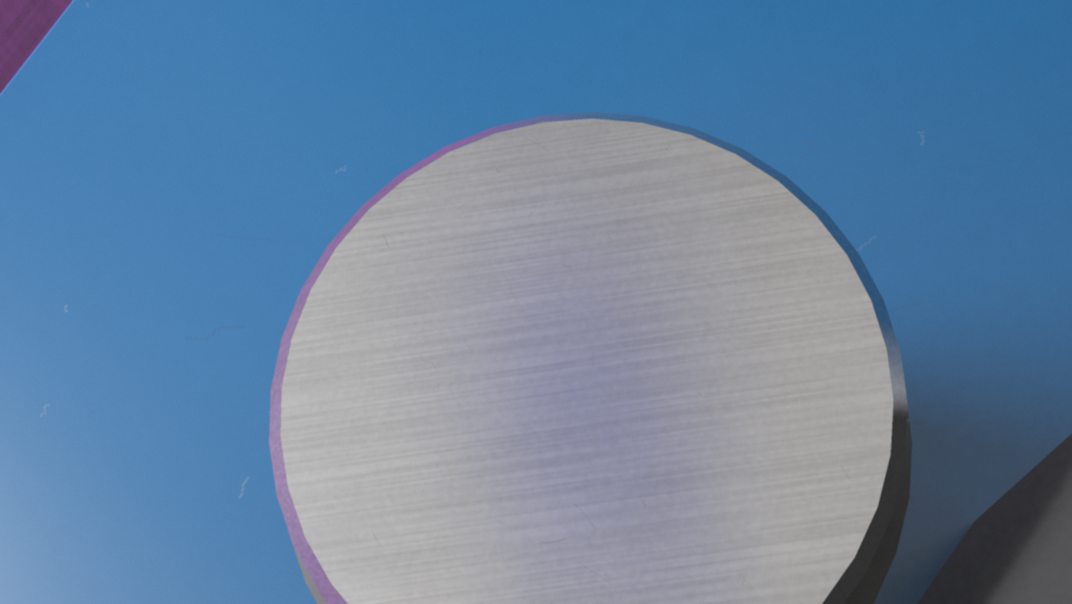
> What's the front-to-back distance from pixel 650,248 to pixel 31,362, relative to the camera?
around 13.7 cm
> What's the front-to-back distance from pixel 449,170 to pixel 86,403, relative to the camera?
around 12.6 cm
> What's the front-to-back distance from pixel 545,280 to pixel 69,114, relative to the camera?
around 15.9 cm
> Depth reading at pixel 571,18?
around 32.9 cm
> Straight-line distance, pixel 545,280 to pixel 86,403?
around 16.9 cm
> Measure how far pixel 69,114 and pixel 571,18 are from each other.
around 12.4 cm
